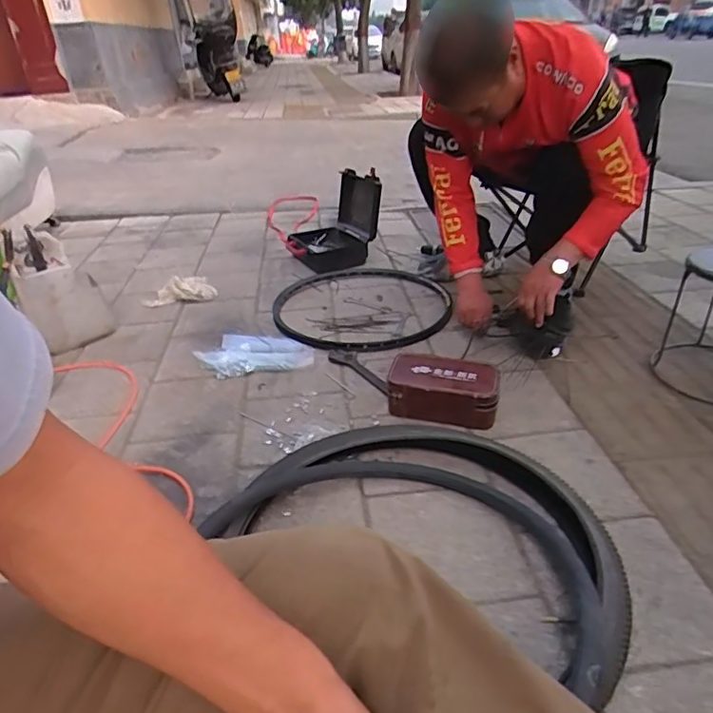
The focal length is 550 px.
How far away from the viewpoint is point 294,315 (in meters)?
1.672

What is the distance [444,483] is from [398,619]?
1.905ft

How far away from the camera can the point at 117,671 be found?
14.79 inches

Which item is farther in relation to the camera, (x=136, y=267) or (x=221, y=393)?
(x=136, y=267)

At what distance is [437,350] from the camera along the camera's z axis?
4.801 ft

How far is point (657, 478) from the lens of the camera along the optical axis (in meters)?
1.009

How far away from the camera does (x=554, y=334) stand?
1335 mm

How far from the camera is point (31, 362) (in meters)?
0.315

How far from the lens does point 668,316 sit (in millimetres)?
1485

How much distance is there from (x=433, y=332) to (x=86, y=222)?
6.244 ft

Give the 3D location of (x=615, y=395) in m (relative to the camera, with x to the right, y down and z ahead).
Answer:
(0.581, 0.086, 1.227)

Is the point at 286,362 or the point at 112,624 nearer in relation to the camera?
the point at 112,624

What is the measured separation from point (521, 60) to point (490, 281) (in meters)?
0.717

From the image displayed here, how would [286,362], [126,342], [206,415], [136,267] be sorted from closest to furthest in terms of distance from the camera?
[206,415], [286,362], [126,342], [136,267]

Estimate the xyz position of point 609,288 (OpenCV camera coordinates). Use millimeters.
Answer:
(815, -219, 1762)

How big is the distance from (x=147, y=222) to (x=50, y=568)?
246.5 centimetres

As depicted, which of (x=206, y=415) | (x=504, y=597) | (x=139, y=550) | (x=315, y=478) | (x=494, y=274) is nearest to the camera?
(x=139, y=550)

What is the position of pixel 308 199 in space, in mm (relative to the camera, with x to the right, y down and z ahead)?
(-235, -770, 2682)

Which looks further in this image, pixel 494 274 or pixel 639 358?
pixel 494 274

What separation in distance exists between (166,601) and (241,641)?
2.28 inches

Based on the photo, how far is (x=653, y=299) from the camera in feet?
5.372

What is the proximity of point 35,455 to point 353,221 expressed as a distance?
182.9 cm

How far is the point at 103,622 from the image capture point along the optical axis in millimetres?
344
